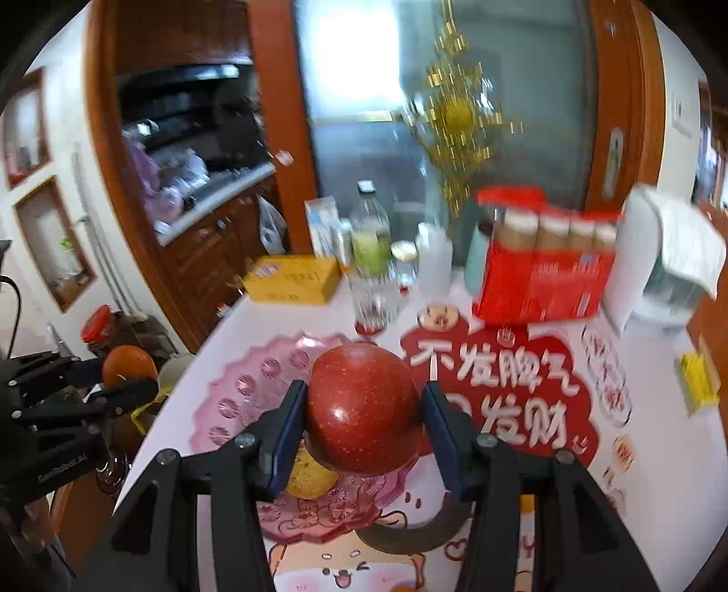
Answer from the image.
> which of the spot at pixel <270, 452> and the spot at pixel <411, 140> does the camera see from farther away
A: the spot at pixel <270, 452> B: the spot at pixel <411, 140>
B: the spot at pixel <411, 140>
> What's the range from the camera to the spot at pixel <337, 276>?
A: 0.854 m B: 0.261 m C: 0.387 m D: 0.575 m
D: 0.575 m
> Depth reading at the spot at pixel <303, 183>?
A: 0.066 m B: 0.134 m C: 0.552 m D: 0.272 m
C: 0.552 m
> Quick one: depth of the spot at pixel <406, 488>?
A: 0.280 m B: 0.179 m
A: 0.280 m
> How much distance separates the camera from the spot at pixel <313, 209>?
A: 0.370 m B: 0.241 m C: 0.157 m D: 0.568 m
D: 0.568 m
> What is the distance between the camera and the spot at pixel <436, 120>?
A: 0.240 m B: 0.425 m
B: 0.425 m
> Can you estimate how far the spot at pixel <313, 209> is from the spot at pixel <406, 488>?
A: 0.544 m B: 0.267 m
A: 0.544 m
